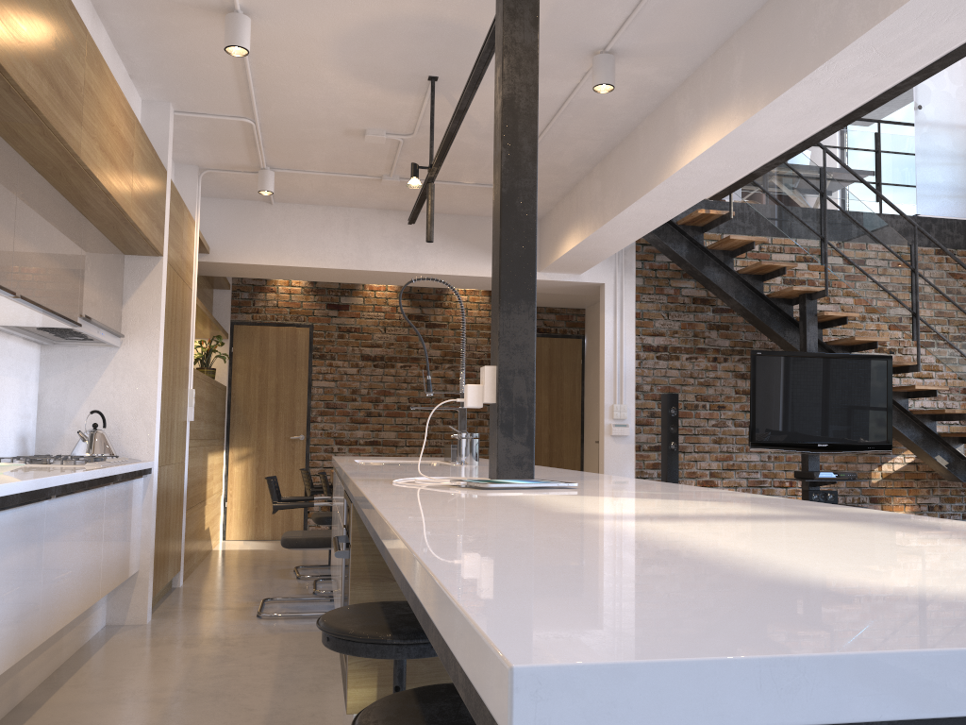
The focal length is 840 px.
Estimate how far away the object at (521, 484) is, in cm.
188.3
